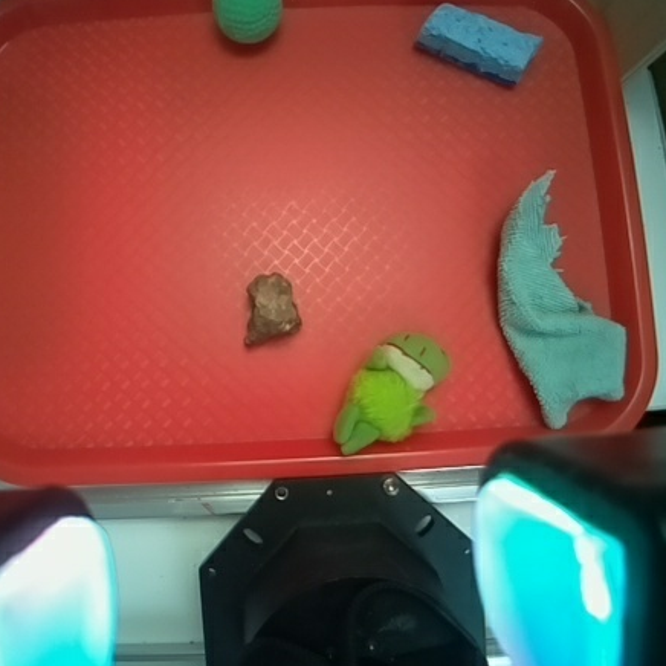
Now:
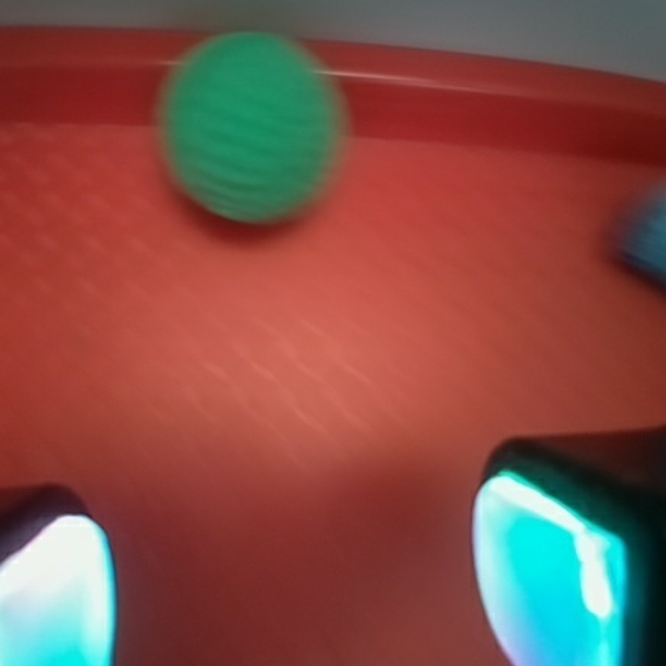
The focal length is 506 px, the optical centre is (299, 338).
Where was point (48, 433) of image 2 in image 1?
[192, 131]
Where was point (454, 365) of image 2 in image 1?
[361, 98]
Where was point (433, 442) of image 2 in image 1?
[352, 129]
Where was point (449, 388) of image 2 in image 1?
[359, 108]
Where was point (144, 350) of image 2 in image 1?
[228, 98]
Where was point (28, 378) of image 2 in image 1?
[182, 111]
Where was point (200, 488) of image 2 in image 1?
[255, 149]
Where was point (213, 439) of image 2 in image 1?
[259, 130]
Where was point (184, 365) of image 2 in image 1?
[245, 103]
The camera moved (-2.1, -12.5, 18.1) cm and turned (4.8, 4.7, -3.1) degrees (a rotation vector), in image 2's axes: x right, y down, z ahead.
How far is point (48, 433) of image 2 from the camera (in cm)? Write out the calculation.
In image 1: (192, 131)
Lens distortion: small
With the camera's turn undone = (192, 131) rotated by (-4.8, -4.7, 3.1) degrees = (162, 169)
Shift in y = 169 - 433 = -264 px
Pixels from centre = 169 - 338 = -169 px
Depth = (focal length × move down - pixels from centre × move ahead) / shift = (506 × (-12.5) - (-169) × 18.1) / (-264) = (-6325 - (-3058.9)) / (-264) = -3266.1 / (-264) = 12.4 cm
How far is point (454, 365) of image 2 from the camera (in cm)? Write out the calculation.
In image 1: (361, 98)
Lens distortion: small
With the camera's turn undone = (361, 98) rotated by (-4.8, -4.7, 3.1) degrees = (329, 152)
Shift in y = 152 - 365 = -213 px
Pixels from centre = 152 - 338 = -186 px
Depth = (focal length × move down - pixels from centre × move ahead) / shift = (506 × (-12.5) - (-186) × 18.1) / (-213) = (-6325 - (-3366.6)) / (-213) = -2958.4 / (-213) = 13.9 cm
